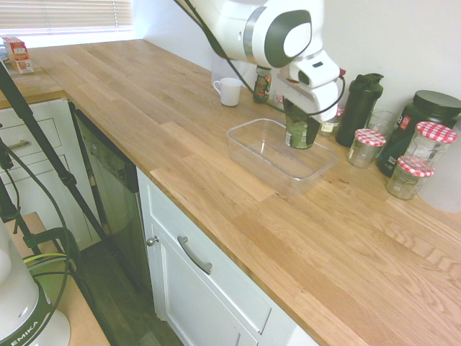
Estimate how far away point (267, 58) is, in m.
0.456
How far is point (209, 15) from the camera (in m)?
0.465
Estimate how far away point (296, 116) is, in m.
0.713
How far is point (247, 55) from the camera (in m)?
0.483
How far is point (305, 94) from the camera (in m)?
0.583
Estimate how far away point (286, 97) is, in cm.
67.7
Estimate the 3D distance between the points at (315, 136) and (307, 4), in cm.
28.9
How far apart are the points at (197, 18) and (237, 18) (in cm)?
6.7
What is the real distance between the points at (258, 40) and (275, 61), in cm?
4.2
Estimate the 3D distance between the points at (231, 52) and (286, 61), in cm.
10.5
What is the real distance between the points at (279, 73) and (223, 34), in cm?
20.0
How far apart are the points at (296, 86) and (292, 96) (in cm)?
3.2
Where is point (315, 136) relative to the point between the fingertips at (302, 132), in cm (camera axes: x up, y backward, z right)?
-1.4, 4.1, 2.2
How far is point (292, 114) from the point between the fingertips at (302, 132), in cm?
5.3
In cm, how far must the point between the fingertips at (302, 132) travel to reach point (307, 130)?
5.6
